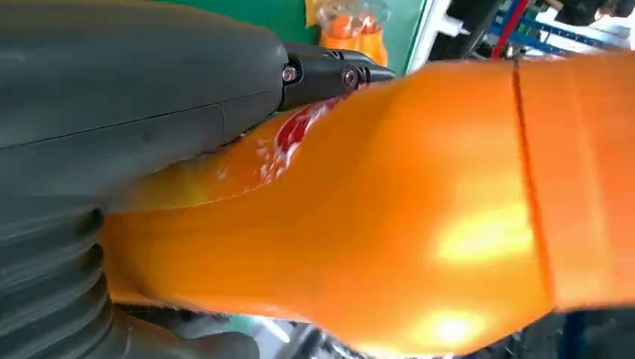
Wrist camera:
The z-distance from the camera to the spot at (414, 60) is 869 millimeters.
